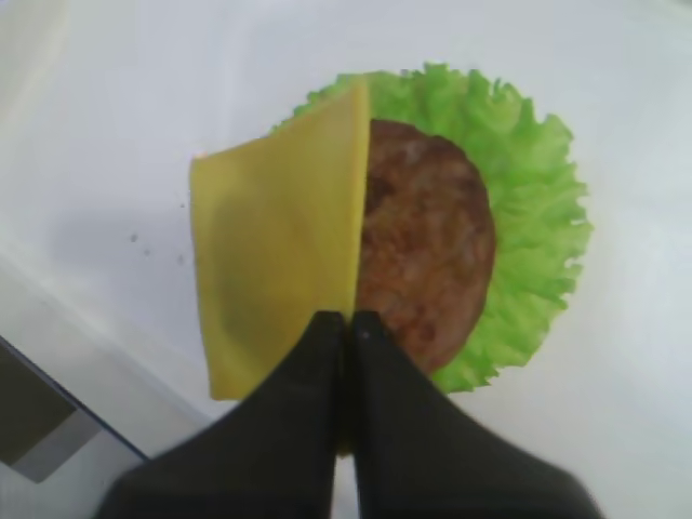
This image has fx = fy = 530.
### how far is it the spot at pixel 493,52 to the spot at pixel 447,125
Measure in m.
0.045 m

### Find the cheese slice. Give the pixel, then the depth in m.
276,244, 0.162 m

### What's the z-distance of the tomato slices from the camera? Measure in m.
can't see any tomato slices

